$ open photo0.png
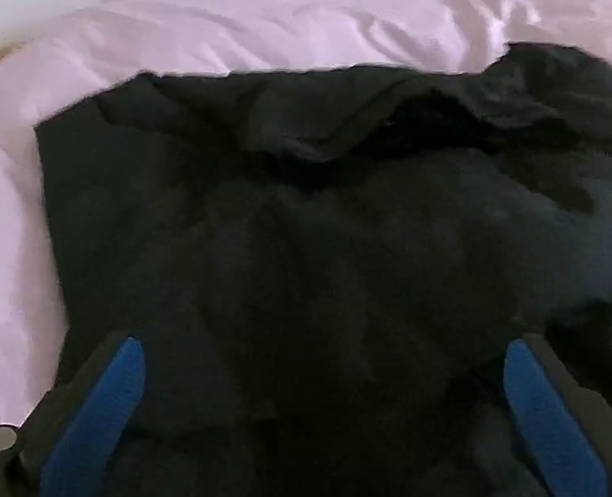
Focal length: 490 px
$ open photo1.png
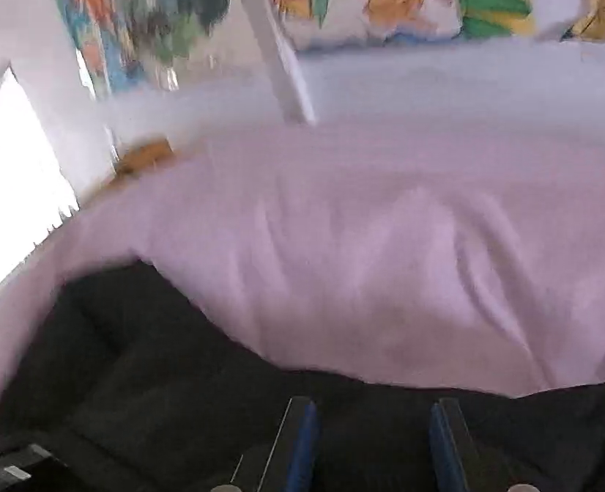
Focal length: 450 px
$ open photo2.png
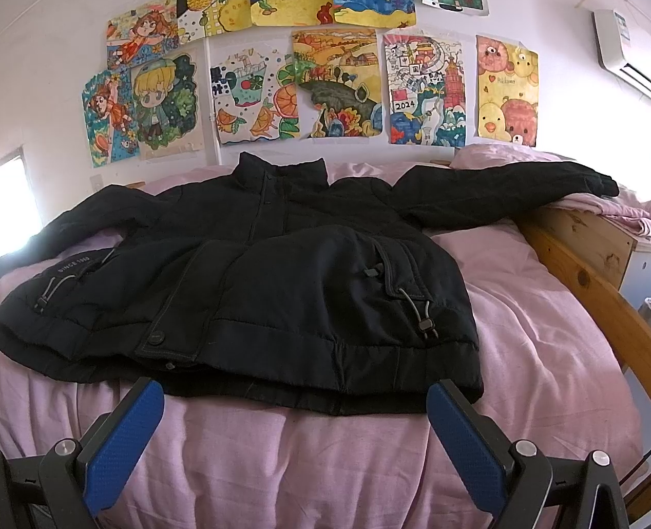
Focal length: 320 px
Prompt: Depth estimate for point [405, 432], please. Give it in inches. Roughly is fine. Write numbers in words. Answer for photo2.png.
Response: Seven inches

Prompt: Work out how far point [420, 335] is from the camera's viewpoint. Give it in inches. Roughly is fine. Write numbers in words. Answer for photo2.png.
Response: Eight inches

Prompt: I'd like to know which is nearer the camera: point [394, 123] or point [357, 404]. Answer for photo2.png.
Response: Point [357, 404]

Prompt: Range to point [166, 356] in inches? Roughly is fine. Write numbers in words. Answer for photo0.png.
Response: Nine inches

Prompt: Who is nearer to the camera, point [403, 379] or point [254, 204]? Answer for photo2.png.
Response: Point [403, 379]

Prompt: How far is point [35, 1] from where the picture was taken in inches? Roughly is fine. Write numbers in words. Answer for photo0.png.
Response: Nineteen inches

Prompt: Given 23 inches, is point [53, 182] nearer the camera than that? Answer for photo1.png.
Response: Nope

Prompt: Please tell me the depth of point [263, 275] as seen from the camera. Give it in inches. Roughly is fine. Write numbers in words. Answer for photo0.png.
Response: Ten inches

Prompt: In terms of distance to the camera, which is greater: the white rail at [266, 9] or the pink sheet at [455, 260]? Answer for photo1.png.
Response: The white rail

